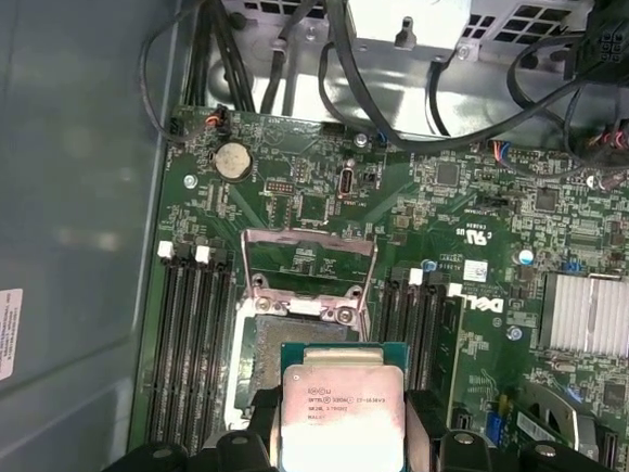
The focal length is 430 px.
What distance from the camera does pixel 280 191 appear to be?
0.818 ft

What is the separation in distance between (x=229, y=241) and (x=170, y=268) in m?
0.04

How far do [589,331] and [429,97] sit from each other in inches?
6.36

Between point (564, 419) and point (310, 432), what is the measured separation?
0.12 m

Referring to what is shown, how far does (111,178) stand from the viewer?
199mm

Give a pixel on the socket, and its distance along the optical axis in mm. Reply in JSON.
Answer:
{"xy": [258, 351], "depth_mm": 242}

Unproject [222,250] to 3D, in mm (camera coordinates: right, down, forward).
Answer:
(-49, 8, 231)

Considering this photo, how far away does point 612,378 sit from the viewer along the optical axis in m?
0.24

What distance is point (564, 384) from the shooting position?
0.793 ft

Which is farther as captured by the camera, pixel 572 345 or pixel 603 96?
pixel 603 96

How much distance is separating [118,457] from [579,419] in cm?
23.9

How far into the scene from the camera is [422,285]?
237 millimetres

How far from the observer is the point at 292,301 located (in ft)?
0.79

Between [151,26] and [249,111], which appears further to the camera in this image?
[249,111]

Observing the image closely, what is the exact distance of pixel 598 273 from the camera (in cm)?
24.2

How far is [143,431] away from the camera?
245 millimetres

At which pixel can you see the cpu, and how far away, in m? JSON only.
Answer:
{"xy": [343, 425], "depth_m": 0.144}

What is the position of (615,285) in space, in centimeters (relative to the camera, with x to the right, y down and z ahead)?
(17.0, 2.8, 23.7)
